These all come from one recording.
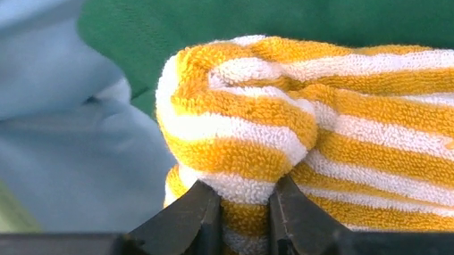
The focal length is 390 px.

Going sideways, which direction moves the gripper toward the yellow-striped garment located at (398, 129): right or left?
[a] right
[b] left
[a] right
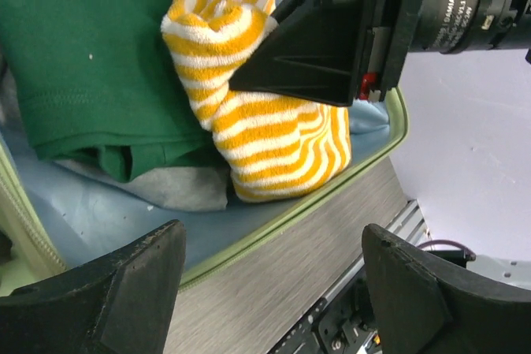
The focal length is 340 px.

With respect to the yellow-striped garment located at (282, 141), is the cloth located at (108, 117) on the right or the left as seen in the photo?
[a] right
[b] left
[b] left
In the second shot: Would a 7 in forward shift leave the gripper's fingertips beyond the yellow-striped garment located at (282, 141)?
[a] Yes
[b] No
[a] Yes
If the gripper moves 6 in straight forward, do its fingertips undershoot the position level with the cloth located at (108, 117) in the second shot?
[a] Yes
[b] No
[b] No
